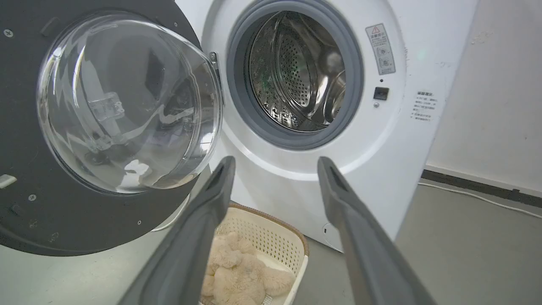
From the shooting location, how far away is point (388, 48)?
329 mm

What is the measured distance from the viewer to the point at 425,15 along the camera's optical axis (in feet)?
0.904

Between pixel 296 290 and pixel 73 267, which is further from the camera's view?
pixel 73 267

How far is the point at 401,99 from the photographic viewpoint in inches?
13.61

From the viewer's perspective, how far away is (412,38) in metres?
0.295

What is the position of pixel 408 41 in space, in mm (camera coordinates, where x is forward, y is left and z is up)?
(299, -203, 159)

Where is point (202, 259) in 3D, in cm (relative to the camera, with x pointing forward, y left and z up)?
(7.1, 2.3, -3.8)

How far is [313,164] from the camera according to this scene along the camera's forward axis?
514mm

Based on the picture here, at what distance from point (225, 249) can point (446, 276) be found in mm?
591

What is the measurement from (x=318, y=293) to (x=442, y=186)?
0.688 metres

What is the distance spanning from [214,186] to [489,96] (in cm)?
94.5

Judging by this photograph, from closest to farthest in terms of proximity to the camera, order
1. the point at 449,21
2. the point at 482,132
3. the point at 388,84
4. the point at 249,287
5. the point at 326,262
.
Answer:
the point at 449,21, the point at 388,84, the point at 249,287, the point at 326,262, the point at 482,132

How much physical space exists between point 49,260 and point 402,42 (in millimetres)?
1098

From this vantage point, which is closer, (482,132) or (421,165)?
(421,165)

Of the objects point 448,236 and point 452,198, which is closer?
point 448,236

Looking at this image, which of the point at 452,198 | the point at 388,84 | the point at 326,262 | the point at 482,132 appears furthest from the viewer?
the point at 452,198

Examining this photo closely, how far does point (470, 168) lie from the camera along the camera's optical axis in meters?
0.764

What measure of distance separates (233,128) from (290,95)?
0.338 m

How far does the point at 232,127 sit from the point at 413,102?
45.2 cm

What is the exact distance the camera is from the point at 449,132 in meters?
0.752

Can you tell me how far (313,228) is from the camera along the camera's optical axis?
1.971 feet

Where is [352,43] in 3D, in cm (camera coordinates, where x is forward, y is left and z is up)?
(35.5, -14.1, 18.3)

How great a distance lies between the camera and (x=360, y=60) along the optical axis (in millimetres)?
363
